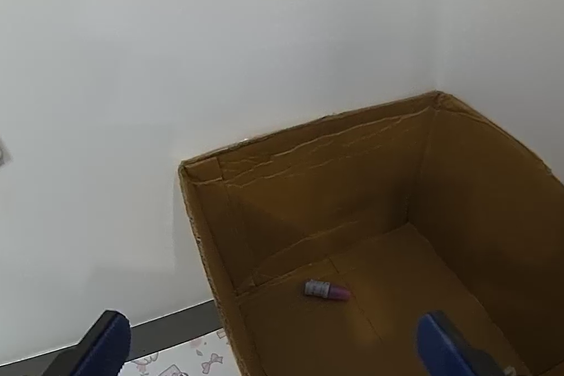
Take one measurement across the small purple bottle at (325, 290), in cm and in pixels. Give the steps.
Physical size ≈ 5.4 cm
Opposite edges: (303, 286), (349, 295)
Size in pixels = √((349 − 303)² + (295 − 286)²) = 47 px
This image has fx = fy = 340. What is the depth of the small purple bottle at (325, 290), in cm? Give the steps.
Distance = focal length × physical size / size in pixels = 340 × 5.4 / 47 = 39.1 cm
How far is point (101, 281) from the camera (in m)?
0.323
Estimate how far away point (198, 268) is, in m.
0.366
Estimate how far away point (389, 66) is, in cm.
27.2
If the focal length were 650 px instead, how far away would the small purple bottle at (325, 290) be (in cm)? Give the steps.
Distance = focal length × physical size / size in pixels = 650 × 5.4 / 47 = 74.7 cm
